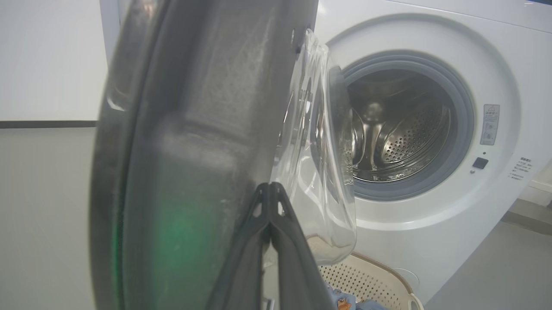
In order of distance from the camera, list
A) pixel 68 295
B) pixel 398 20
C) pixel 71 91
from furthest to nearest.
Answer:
pixel 71 91, pixel 68 295, pixel 398 20

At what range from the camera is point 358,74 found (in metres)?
0.415

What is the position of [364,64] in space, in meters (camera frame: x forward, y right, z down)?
(0.401, 0.168, -0.165)

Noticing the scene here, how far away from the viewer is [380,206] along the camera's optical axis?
51.6 centimetres

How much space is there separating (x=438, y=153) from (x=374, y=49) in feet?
0.838

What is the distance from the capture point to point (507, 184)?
0.395 metres

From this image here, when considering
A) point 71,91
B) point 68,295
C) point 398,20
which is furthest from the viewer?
point 71,91

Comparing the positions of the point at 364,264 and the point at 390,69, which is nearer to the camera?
the point at 390,69

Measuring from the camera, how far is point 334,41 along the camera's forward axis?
38.1 centimetres

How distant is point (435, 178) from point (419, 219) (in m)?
0.107

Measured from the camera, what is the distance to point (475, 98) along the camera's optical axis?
1.204 feet

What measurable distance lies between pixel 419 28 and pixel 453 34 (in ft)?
0.170

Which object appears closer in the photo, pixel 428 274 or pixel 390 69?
pixel 390 69

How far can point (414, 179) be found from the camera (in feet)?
1.555

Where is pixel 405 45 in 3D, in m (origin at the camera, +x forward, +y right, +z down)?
(0.359, 0.222, -0.181)

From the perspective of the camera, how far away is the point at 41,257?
500mm

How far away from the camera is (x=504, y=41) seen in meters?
0.295

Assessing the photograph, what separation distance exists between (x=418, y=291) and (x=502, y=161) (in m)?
0.389

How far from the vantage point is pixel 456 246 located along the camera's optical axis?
47.0 centimetres

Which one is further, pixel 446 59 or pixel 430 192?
pixel 430 192

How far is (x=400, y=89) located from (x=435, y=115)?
0.084 meters

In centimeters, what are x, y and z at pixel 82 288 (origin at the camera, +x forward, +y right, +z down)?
(46.7, -44.4, 31.6)

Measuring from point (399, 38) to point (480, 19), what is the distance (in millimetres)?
107
